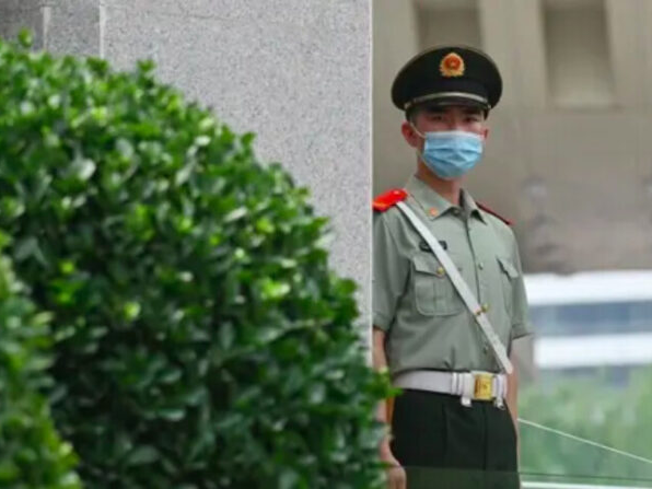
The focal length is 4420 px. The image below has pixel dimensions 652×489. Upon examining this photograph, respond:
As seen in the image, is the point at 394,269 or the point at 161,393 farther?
the point at 394,269

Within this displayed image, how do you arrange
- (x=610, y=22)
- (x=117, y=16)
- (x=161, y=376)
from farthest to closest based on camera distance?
(x=610, y=22)
(x=117, y=16)
(x=161, y=376)

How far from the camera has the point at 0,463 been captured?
6.17 meters

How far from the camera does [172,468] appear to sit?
291 inches

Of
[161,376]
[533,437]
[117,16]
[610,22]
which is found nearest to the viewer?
[161,376]

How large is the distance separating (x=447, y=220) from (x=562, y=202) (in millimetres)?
39709

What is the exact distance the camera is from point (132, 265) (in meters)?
7.37

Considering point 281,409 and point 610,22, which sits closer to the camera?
point 281,409

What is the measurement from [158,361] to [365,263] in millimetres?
4398

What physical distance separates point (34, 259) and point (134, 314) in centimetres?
23

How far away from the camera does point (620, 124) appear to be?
44490 millimetres

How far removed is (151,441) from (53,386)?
200 millimetres

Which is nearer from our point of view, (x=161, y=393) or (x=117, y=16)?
(x=161, y=393)

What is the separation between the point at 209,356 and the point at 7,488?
120cm

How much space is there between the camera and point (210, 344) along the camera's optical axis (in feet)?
24.3

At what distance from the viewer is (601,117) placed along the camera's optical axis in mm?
44290

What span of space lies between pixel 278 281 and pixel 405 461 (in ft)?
14.2

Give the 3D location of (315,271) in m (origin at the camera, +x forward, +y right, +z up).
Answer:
(7.84, -0.02, -0.05)

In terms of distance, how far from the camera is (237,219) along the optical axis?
7.62 meters

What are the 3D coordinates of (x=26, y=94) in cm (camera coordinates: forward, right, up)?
(778, -53, 26)

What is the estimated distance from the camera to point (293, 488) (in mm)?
7471

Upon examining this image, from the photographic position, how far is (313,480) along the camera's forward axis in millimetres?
7557

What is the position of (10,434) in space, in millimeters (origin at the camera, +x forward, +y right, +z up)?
(6242, -445, -269)
